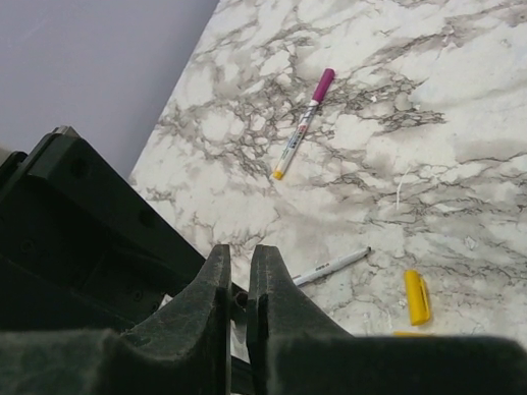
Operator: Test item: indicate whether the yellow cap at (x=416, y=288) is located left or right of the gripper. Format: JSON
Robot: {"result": "right"}
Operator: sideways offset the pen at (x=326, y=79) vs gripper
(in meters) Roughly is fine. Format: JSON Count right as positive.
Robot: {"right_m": 0.08}
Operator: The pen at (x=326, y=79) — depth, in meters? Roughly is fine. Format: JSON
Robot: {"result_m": 0.51}
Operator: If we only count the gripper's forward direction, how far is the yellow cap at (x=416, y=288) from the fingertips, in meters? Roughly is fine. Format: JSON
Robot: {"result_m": 0.08}
